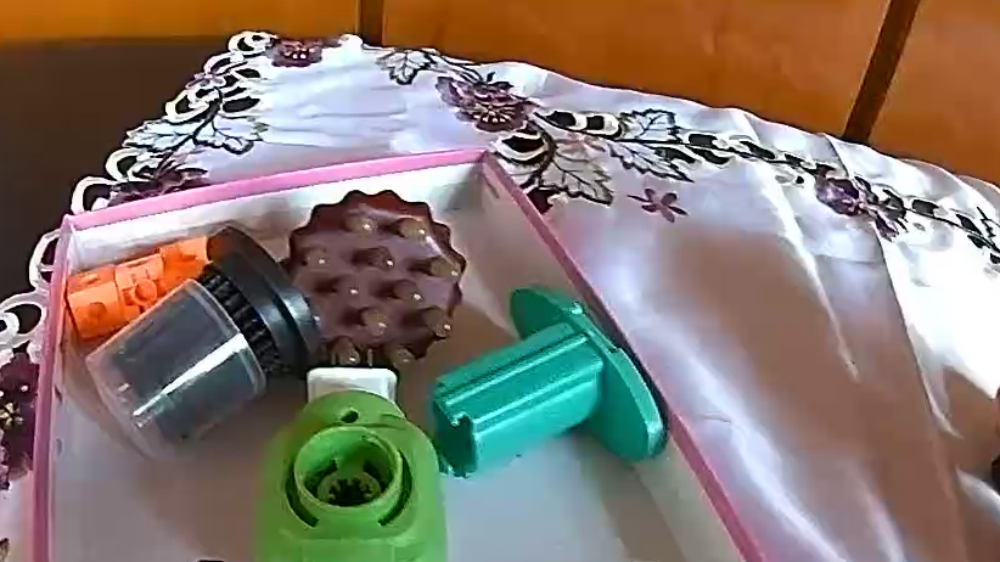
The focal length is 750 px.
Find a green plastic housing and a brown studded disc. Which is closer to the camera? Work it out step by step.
Green plastic housing: pixel (353, 503), depth: about 19.4 cm
Brown studded disc: pixel (380, 271), depth: about 24.0 cm
Comparison: 19.4 < 24.0
Closer: green plastic housing
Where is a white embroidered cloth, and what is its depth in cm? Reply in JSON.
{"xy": [832, 304], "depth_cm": 31.8}
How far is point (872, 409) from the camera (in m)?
0.275
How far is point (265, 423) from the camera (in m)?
0.247
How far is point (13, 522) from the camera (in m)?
0.216
